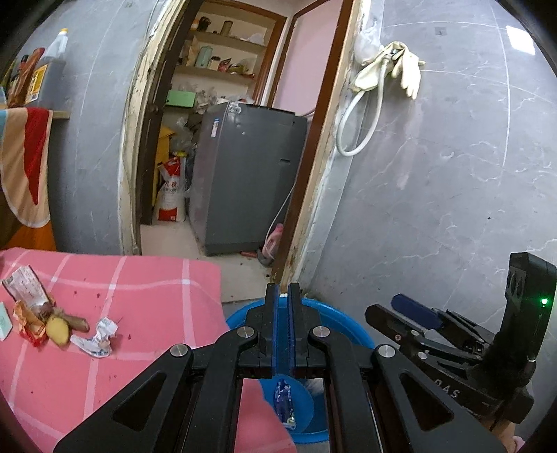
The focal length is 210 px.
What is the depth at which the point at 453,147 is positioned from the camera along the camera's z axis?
1.433 feet

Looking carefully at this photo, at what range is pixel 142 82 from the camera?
0.388 m

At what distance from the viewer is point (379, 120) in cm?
66.6

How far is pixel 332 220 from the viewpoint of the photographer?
915 mm

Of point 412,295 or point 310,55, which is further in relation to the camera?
point 310,55

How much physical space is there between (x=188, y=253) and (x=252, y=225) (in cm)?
40.4

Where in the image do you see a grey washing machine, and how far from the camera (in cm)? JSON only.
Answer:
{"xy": [243, 174], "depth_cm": 103.4}

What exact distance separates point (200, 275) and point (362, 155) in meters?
0.753

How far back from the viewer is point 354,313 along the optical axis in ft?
2.588

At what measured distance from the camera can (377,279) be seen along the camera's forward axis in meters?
0.706

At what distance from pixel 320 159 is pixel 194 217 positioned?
88.7 cm

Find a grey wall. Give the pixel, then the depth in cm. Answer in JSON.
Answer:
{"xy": [435, 174], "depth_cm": 50.6}

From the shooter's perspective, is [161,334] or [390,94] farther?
[390,94]

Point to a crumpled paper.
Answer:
(97, 348)

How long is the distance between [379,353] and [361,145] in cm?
77.9

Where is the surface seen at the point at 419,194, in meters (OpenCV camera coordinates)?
(0.442, -0.125, 0.561)

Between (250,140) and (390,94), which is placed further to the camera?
(250,140)

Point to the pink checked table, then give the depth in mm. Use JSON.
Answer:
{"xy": [122, 299], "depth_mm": 190}

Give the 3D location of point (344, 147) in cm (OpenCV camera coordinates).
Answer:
(25.9, -34.5, 77.7)

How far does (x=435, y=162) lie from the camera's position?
500 millimetres

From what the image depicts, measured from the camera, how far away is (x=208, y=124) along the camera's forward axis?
3.431ft
